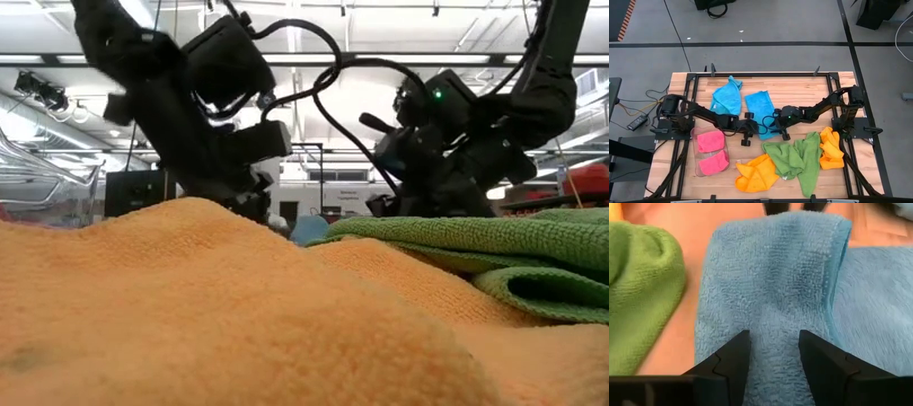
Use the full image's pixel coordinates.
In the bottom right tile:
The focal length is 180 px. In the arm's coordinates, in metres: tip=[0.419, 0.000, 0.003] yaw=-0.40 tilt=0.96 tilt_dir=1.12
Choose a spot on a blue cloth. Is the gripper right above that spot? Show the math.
Blue cloth: pixel (767, 304)
Where the gripper would land: (778, 336)
Offset right in the picture ≈ -0.006 m
Offset up in the picture ≈ 0.018 m
Picture right, in the arm's axes = (cos(yaw), sin(yaw)) = (cos(-0.40), sin(-0.40)) = (0.921, -0.389)
Picture up, in the arm's axes = (-sin(yaw), cos(yaw)) = (0.389, 0.921)
Move = offset right × picture right + offset up × picture up = -0.006 × (0.921, -0.389) + 0.018 × (0.389, 0.921) = (0.001, 0.019) m
New position = tip + move = (0.419, 0.000) + (0.001, 0.019) = (0.420, 0.019) m
Length of the move = √(0.001² + 0.019²) = 0.019 m
Lined up (within 0.02 m)? 0.019 < 0.02, so yes
